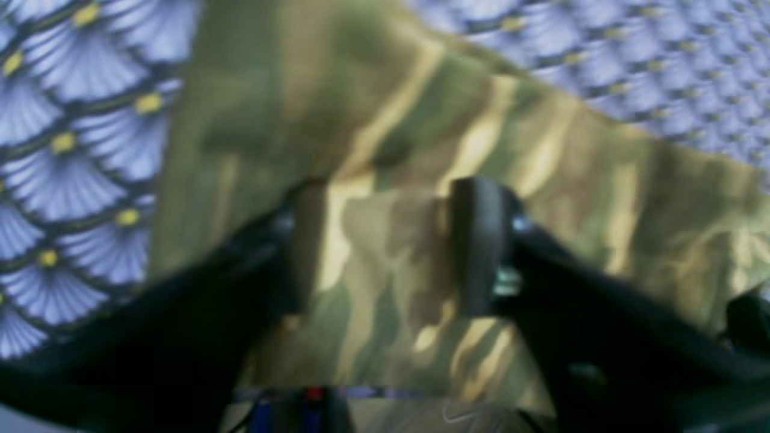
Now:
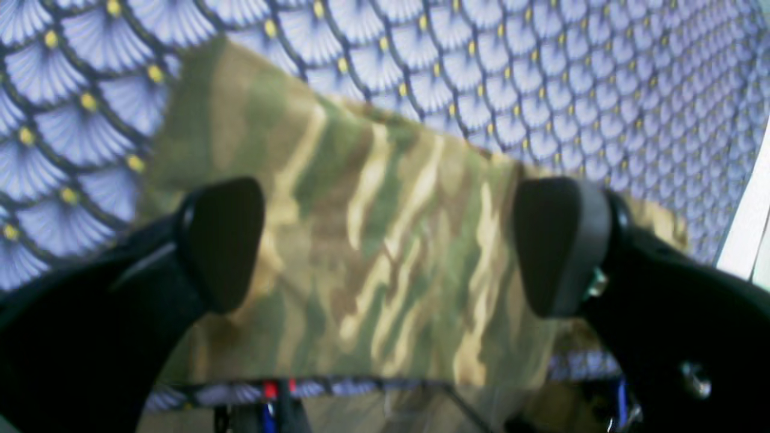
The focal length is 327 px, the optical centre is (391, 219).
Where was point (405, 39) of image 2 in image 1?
out of view
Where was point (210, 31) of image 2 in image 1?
out of view
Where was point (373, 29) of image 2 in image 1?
out of view
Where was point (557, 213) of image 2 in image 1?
on the gripper
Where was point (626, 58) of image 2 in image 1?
out of view
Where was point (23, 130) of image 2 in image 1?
out of view
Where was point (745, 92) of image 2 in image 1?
out of view
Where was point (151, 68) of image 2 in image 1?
out of view
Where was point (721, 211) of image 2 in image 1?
out of view
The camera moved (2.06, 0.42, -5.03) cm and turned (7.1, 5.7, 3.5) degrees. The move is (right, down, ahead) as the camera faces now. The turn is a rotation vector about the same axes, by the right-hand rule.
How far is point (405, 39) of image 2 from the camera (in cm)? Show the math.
In image 1: out of view, so can't triangulate
Depth ≈ 18.6 cm
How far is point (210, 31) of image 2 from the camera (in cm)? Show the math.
In image 1: out of view, so can't triangulate
Depth ≈ 14.7 cm
